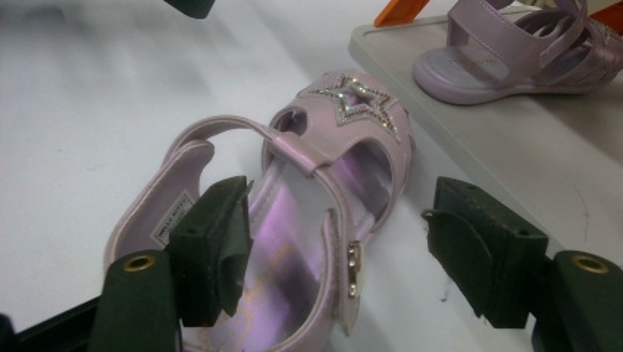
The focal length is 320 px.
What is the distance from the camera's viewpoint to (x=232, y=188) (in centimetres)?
8.7

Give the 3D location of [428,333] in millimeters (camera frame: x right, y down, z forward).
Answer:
(50, 67, 134)

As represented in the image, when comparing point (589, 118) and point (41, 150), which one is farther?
point (589, 118)

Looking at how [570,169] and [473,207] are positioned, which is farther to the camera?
[570,169]

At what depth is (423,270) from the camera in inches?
5.96

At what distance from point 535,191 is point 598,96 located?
156mm

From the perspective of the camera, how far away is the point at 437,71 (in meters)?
0.216

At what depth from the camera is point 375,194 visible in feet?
0.503

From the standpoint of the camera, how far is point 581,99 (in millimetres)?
253

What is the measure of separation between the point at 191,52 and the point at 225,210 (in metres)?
0.195

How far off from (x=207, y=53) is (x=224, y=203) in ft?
0.622

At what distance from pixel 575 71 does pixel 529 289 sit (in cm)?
23.3

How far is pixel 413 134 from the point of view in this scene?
20.9 cm

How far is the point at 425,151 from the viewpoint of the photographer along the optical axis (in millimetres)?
201

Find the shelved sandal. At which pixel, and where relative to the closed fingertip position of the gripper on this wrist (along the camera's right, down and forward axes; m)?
[516, 55], offset (0.110, -0.077, 0.071)

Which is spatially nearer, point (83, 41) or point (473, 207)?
point (473, 207)

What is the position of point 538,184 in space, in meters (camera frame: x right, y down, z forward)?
(0.131, 0.005, 0.183)

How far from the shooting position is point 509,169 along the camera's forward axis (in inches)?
7.36
